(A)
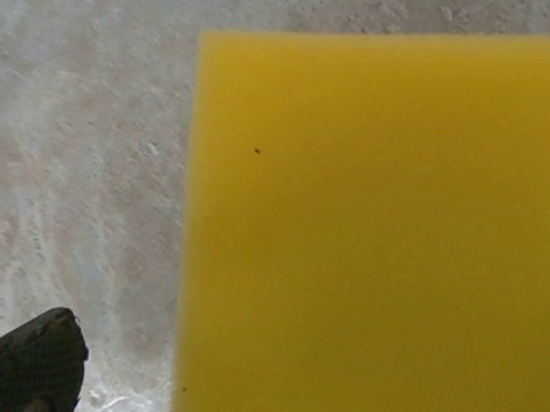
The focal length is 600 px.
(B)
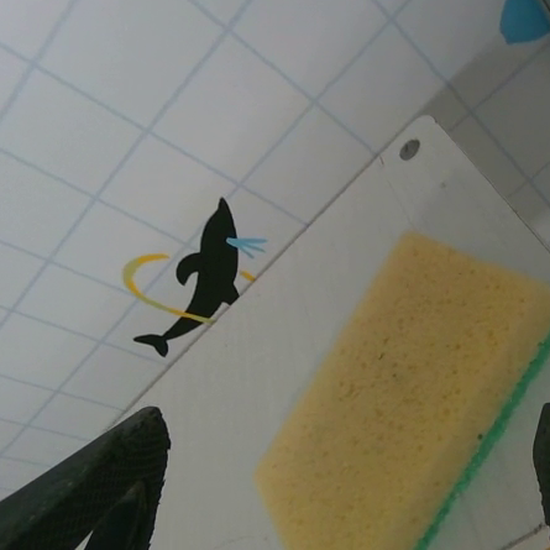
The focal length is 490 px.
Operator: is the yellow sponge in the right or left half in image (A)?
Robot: Right
